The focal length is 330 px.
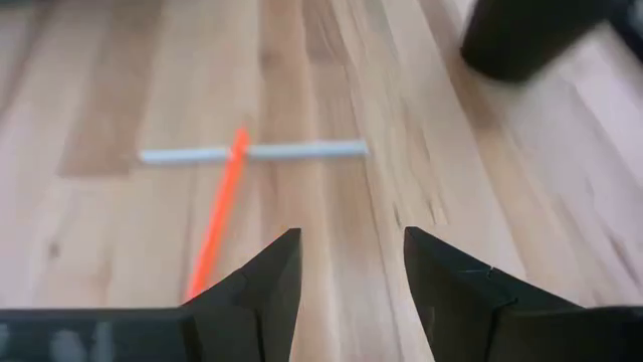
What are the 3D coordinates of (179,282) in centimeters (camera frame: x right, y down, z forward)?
(-8.5, 5.9, 19.3)

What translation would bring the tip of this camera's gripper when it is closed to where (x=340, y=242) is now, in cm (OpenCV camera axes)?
(0.1, 2.1, 10.7)

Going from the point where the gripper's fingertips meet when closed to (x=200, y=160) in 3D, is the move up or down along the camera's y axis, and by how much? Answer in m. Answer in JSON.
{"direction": "up", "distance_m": 0.035}

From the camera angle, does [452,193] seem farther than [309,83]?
No

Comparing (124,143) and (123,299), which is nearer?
(123,299)

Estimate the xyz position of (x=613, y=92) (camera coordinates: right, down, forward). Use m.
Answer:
(0.293, -0.091, 0.325)

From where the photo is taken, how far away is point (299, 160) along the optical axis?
24.4cm

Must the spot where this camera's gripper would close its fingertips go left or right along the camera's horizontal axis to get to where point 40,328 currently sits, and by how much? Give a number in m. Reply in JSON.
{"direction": "left", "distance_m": 0.041}

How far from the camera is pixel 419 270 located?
91 millimetres

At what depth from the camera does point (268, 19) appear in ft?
1.04

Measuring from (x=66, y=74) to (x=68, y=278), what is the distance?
6.60 inches

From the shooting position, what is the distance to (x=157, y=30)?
11.56 inches

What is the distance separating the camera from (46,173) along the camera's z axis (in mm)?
216

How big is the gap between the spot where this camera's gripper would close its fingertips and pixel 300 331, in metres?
0.11

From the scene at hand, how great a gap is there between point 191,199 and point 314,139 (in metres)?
0.10

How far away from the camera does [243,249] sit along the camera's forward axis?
207 mm

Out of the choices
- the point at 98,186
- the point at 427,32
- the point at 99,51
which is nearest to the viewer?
the point at 98,186

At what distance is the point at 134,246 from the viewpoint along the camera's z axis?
0.20 m

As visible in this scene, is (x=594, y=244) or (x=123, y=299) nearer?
(x=123, y=299)

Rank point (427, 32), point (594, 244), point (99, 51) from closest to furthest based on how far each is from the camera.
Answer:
point (594, 244)
point (99, 51)
point (427, 32)

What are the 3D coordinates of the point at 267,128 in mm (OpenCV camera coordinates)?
(-43, -43, 255)

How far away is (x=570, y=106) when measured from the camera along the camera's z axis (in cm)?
30.7

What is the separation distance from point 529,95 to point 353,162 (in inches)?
7.77

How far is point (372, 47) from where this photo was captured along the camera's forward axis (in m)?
0.32

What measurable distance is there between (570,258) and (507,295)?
0.22 m

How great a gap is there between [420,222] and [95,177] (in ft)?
0.74

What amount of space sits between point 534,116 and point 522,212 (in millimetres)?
107
